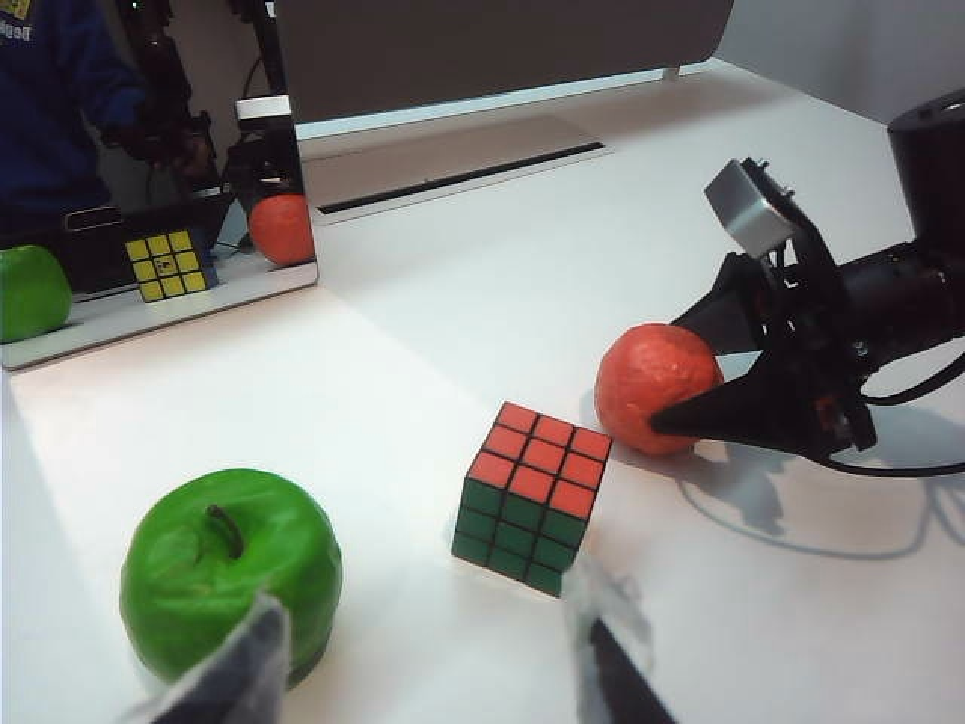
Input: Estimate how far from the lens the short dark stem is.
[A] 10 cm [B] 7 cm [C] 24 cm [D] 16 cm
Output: C
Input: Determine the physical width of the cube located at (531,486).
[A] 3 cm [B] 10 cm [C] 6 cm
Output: C
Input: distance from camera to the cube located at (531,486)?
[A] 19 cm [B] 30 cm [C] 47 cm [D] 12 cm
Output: B
